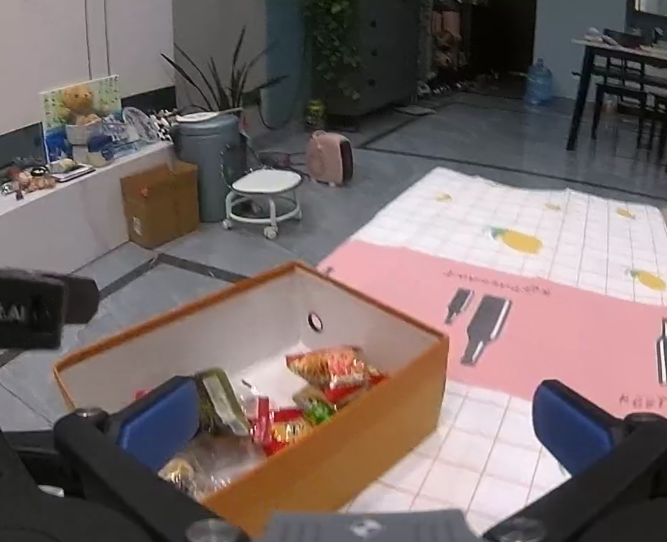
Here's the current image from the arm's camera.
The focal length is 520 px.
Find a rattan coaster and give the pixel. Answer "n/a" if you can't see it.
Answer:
n/a
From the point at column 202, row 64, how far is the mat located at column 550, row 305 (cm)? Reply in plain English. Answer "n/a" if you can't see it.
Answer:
Roughly 193.8 centimeters in a straight line.
